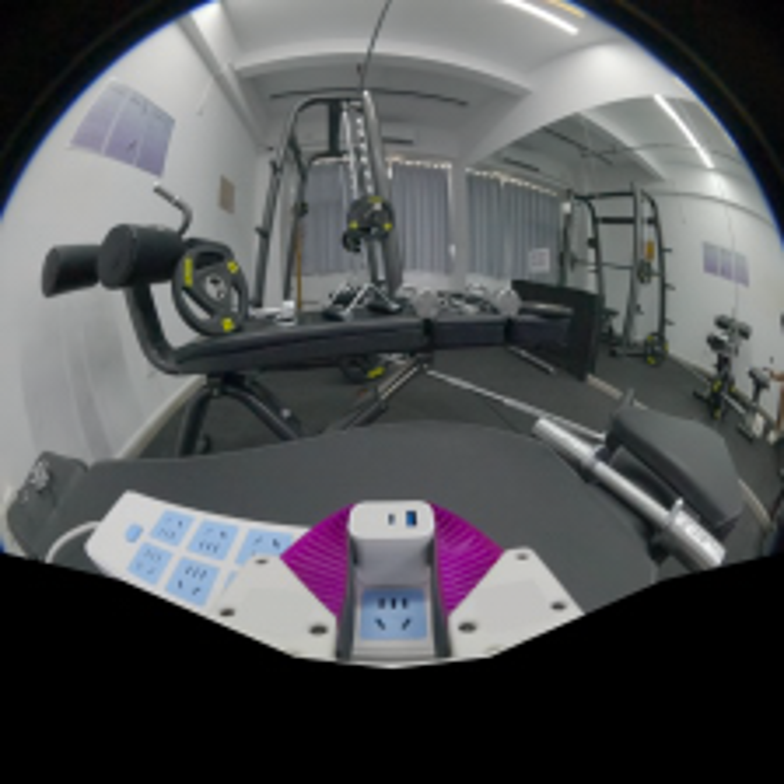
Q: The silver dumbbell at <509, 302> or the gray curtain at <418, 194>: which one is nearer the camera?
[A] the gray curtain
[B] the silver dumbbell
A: B
